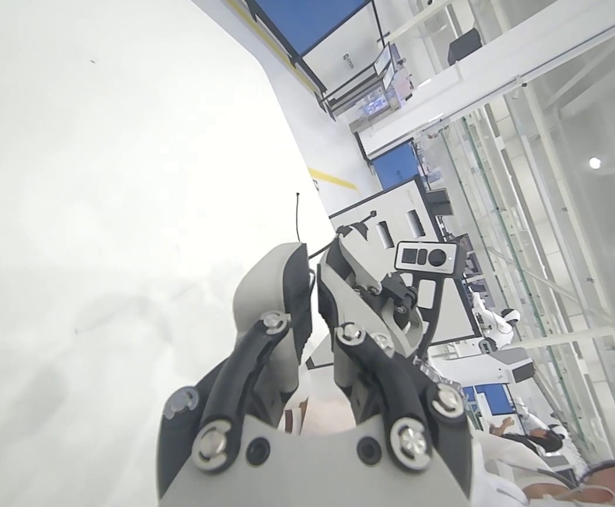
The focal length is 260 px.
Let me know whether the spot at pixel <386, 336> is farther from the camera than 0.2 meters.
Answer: No.
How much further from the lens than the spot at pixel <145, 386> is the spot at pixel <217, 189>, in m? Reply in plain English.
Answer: Seen from the camera, the spot at pixel <217, 189> lies further off than the spot at pixel <145, 386> by about 0.13 meters.
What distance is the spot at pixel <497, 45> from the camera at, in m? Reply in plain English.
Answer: The range from the camera to the spot at pixel <497, 45> is 2.35 meters.
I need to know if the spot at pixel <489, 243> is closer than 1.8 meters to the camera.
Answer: No.
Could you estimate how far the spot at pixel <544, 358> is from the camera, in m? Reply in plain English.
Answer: Along the camera's viewing axis, the spot at pixel <544, 358> is 3.77 meters out.
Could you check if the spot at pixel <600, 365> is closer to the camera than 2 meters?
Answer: No.
